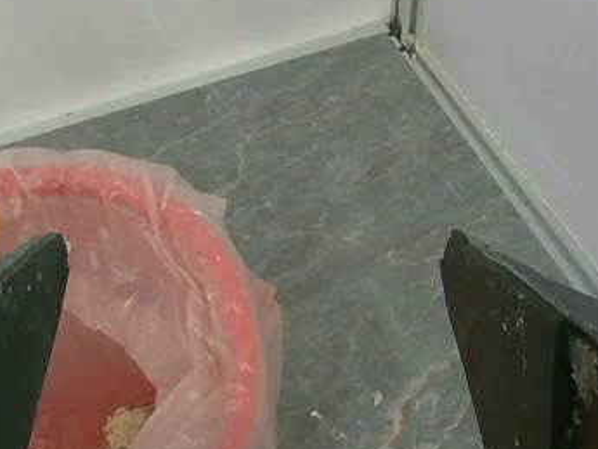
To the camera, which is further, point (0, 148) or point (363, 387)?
point (0, 148)

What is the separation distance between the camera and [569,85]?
560 mm

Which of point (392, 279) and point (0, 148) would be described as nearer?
point (392, 279)

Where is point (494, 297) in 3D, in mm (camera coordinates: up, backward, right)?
(-13, -123, 34)

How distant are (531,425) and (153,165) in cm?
29.6

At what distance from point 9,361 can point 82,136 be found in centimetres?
60.8

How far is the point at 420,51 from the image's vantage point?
0.778 metres

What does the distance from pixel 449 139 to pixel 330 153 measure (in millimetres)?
116

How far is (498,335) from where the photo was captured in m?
0.122

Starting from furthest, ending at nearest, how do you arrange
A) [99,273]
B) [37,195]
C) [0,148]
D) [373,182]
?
[0,148] → [373,182] → [99,273] → [37,195]

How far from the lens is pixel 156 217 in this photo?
13.80 inches

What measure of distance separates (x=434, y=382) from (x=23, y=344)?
0.435 meters

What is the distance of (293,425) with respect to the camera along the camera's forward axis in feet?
1.663

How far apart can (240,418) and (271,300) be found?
108mm

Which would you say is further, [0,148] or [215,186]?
[0,148]

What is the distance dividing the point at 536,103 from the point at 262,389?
0.433m

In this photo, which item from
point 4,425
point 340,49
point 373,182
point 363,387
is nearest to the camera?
point 4,425

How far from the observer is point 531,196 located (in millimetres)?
654

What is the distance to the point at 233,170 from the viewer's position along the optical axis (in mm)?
650

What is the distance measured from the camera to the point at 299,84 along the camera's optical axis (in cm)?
71.5

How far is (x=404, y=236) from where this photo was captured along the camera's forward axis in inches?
23.47

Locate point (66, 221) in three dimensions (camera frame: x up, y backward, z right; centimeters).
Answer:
(0.2, -37.3, -13.0)

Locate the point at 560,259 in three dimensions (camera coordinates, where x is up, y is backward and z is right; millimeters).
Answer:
(-29, -612, 230)
